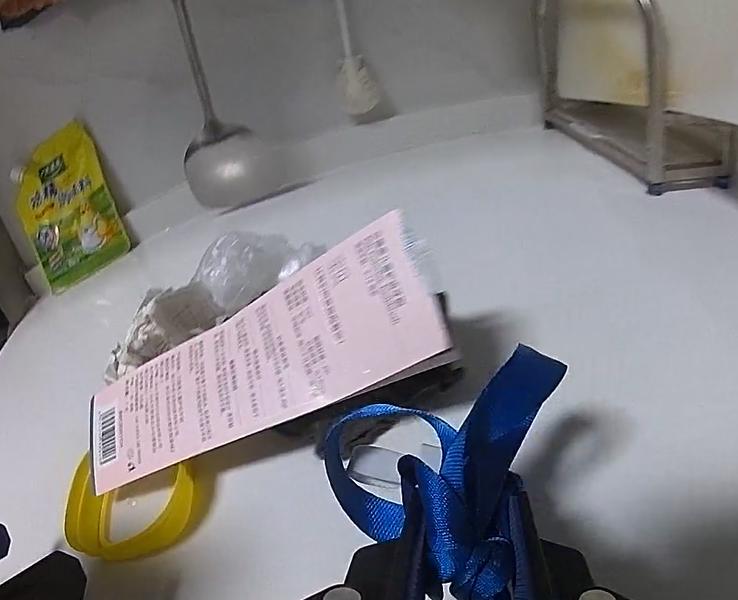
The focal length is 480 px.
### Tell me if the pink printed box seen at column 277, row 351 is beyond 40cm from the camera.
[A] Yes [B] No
[B] No

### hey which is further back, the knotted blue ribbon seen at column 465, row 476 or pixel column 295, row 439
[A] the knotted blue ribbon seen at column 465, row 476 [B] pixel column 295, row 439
[B] pixel column 295, row 439

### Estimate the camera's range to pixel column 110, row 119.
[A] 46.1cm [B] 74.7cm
[A] 46.1cm

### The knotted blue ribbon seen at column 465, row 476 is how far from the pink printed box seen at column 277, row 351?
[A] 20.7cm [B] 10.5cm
[B] 10.5cm

